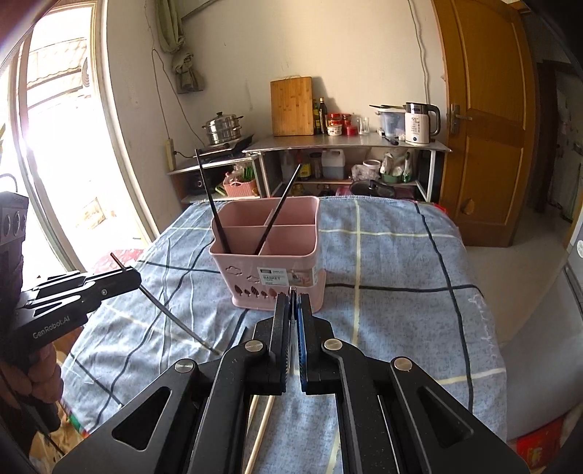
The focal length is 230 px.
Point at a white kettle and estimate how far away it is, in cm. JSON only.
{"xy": [418, 132], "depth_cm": 92.4}
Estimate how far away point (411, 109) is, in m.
0.887
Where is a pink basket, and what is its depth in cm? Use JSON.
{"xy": [288, 259], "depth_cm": 26.6}
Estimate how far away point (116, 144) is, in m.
1.020
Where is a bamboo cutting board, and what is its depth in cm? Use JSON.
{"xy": [292, 117], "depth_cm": 140.5}
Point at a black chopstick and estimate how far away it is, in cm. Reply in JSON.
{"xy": [264, 239], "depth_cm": 30.8}
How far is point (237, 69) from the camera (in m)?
1.296
